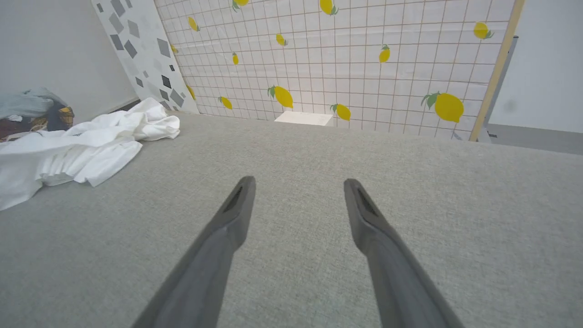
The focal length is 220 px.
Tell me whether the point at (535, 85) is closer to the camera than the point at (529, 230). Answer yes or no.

no

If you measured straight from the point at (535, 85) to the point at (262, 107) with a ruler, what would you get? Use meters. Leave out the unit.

0.982

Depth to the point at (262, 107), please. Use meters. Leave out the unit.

1.034

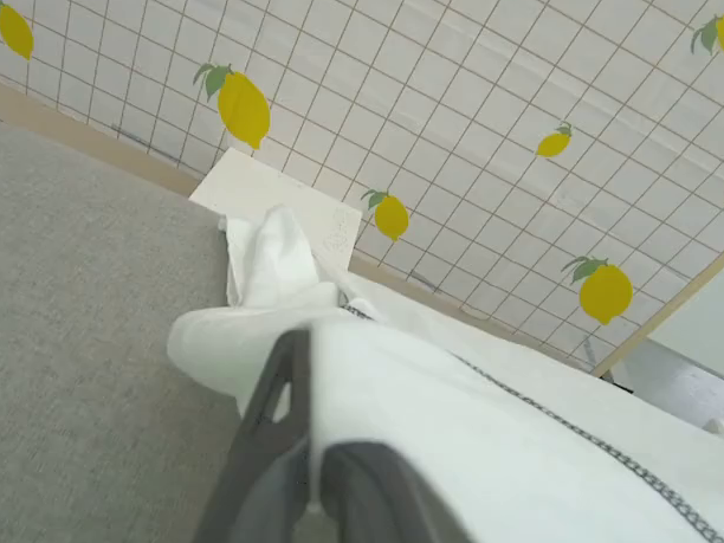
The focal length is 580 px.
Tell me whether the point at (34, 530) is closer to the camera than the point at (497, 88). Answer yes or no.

yes

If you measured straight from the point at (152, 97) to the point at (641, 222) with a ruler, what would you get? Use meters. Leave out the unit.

0.704

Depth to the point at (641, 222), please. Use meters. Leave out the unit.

0.844

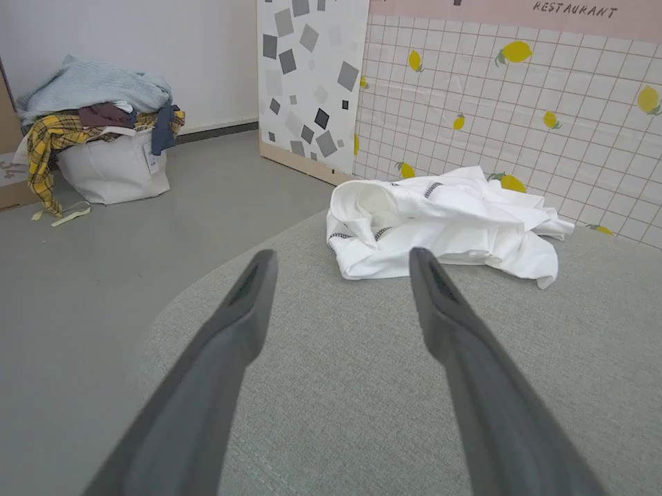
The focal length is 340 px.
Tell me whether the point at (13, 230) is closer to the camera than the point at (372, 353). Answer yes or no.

no

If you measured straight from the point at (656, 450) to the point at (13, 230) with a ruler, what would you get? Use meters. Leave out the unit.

1.553

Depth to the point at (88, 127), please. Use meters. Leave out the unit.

1.035

